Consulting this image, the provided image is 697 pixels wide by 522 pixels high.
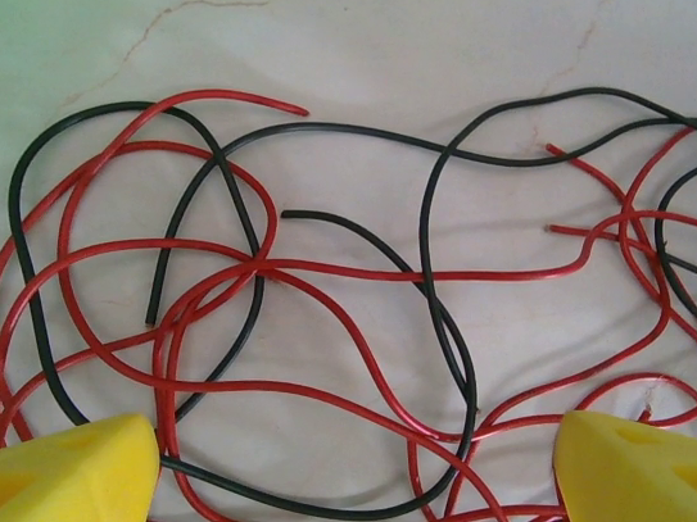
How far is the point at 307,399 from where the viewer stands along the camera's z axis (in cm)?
17.9

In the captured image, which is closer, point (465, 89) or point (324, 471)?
point (324, 471)

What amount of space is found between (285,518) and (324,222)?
0.343ft

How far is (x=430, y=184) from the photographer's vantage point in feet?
0.624

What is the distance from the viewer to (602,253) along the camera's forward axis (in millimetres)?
215

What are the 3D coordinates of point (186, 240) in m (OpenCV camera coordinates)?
(-0.056, -0.007, 0.174)

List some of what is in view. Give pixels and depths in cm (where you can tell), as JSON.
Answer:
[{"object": "white marbled tabletop", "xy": [449, 10], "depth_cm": 21.7}, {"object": "cables", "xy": [259, 259]}]

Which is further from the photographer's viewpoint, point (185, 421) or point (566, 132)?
point (566, 132)

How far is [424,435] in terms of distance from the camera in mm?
175

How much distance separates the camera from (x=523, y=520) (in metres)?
0.189

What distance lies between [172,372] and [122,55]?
11.6 centimetres

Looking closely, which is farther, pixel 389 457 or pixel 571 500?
pixel 389 457

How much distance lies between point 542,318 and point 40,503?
7.22 inches

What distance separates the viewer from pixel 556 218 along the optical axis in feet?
0.699

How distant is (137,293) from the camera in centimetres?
17.2

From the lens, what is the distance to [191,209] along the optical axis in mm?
180

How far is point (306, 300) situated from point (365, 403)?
0.043 m

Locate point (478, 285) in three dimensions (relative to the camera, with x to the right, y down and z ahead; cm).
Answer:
(5.1, 1.0, 20.0)
